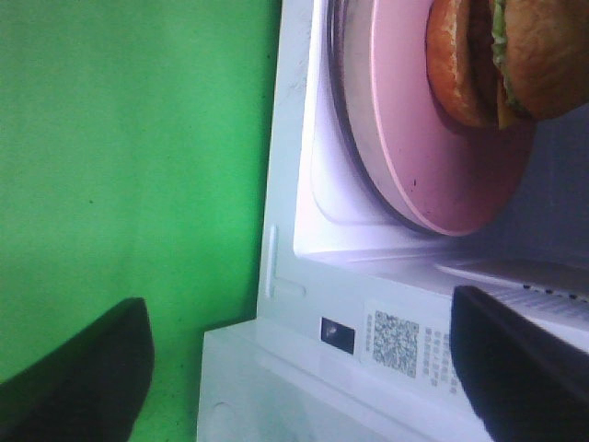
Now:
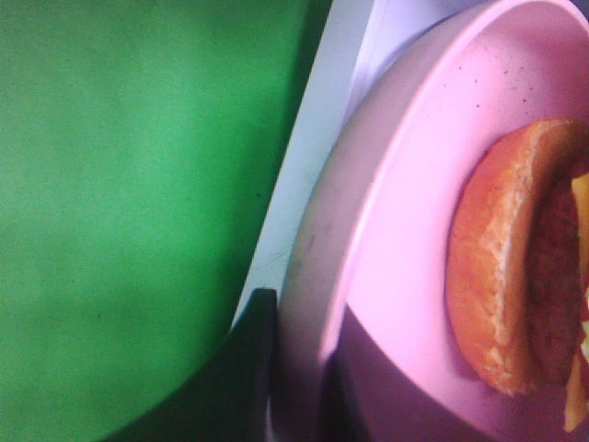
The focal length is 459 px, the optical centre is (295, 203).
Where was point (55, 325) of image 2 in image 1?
[134, 157]
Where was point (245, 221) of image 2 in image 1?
[262, 79]
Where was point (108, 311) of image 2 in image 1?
[169, 149]
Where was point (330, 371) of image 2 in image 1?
on the gripper
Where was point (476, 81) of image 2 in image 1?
out of view
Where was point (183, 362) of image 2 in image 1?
[233, 193]
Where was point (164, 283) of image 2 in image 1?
[207, 129]
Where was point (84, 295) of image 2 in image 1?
[149, 135]
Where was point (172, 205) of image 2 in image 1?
[202, 65]
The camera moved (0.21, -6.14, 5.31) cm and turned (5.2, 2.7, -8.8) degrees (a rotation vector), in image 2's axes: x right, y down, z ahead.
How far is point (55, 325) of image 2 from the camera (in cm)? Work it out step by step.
In image 1: (134, 157)
Lens distortion: small
With the camera's turn undone = (134, 157) rotated by (-5.2, -2.7, 8.8) degrees = (117, 172)
Parallax in y = 172 - 325 = -153 px
Pixels from centre = 172 - 203 = -31 px
Depth = (focal length · move down - pixels from centre · move ahead) / parallax = (459 · (-6.14) - (-31) · 5.31) / (-153) = (-2818.26 - (-164.61)) / (-153) = -2653.65 / (-153) = 17.3 cm
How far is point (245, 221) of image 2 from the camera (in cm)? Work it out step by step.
In image 1: (262, 79)
Lens distortion: small
With the camera's turn undone = (262, 79) rotated by (-5.2, -2.7, 8.8) degrees = (257, 117)
Parallax in y = 117 - 221 = -104 px
Pixels from centre = 117 - 203 = -86 px
Depth = (focal length · move down - pixels from centre · move ahead) / parallax = (459 · (-6.14) - (-86) · 5.31) / (-104) = (-2818.26 - (-456.66)) / (-104) = -2361.6 / (-104) = 22.7 cm
